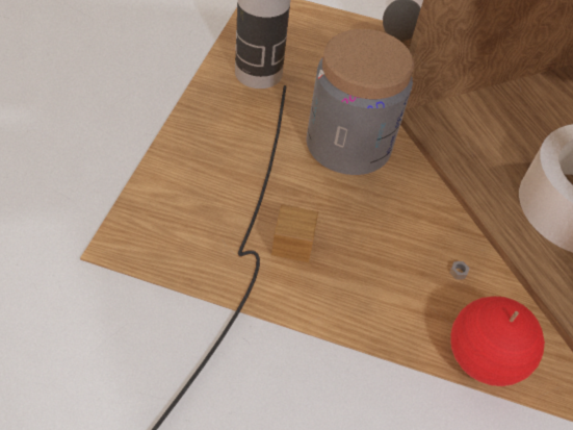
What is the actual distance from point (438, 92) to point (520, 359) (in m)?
0.293

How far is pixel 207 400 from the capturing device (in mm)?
463

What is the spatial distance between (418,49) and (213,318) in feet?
0.955

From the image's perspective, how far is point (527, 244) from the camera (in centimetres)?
56.0

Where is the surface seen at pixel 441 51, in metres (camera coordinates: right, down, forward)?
(0.138, -0.145, 0.605)

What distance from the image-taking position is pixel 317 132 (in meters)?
0.579

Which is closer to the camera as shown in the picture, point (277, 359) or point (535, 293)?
point (277, 359)

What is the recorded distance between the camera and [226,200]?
571 mm

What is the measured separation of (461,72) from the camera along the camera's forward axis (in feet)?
2.103

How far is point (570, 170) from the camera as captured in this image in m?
0.610

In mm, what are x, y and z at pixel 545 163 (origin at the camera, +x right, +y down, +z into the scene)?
(210, -41, 551)

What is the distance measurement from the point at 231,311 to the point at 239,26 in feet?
0.883

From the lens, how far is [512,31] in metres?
0.627

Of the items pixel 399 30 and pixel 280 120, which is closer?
pixel 280 120

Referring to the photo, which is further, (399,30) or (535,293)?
(399,30)

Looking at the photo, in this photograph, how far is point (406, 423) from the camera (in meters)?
0.466

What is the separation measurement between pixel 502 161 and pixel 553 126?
0.078m
